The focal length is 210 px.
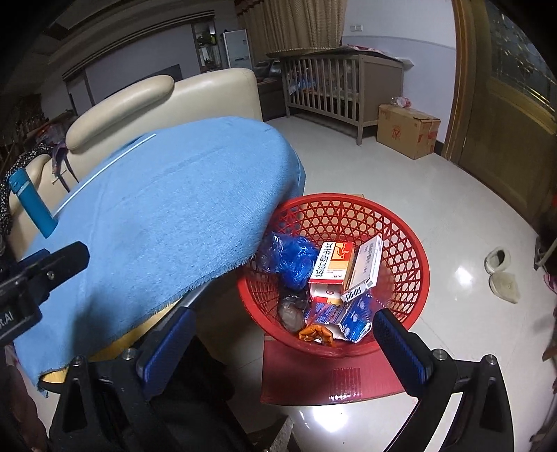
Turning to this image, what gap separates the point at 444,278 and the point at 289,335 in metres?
0.944

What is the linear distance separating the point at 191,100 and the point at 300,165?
61.6cm

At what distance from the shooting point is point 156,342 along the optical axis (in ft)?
0.228

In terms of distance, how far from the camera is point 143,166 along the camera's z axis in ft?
1.384

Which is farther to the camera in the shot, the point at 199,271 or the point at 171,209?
the point at 171,209

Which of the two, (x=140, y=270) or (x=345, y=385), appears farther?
(x=345, y=385)

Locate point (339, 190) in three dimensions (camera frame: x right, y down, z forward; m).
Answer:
(0.355, -0.337, 1.261)

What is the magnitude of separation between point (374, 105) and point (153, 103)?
1686mm

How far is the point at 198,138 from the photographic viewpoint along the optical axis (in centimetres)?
47.6

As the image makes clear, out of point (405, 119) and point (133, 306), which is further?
point (405, 119)

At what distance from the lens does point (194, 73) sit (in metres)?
3.110

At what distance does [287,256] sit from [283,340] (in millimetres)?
111

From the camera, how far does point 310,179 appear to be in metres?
1.374

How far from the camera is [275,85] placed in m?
2.132

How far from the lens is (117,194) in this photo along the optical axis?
0.348m

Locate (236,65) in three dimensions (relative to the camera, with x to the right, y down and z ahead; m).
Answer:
(-0.922, -3.683, 3.182)

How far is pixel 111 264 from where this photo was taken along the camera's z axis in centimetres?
21.5

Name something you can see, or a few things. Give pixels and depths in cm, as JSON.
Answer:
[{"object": "basket", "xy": [407, 240], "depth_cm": 26.5}]
